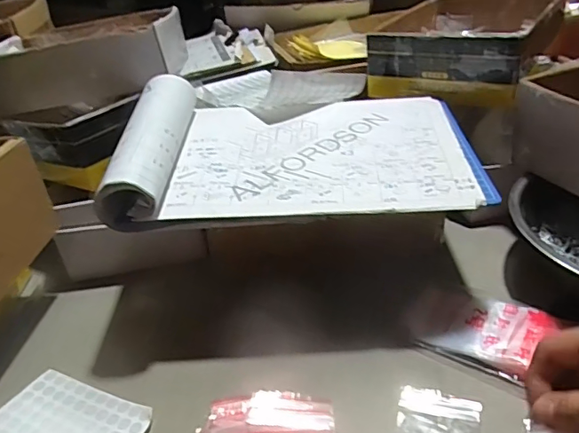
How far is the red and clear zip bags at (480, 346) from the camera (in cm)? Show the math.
Edge pixels: (419, 337), (521, 376)
Real size ≈ 9.2 cm
Size in pixels = sqrt((521 - 419)^2 + (376 - 337)^2) = 109 px
Focal length ≈ 500 px
Depth = focal length * real size / size in pixels = 500 * 9.2 / 109 = 42.2 cm
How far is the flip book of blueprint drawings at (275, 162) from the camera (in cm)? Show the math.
Edge pixels: (93, 200), (490, 177)
Real size ≈ 37.5 cm
Size in pixels = sqrt((490 - 93)^2 + (200 - 177)^2) = 398 px
Depth = focal length * real size / size in pixels = 500 * 37.5 / 398 = 47.1 cm
